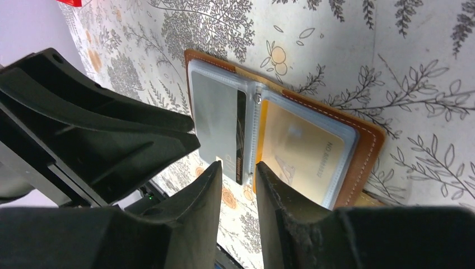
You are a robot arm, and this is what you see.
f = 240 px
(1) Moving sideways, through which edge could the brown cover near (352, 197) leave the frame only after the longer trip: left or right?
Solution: Left.
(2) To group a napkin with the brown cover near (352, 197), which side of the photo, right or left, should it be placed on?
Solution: Right.
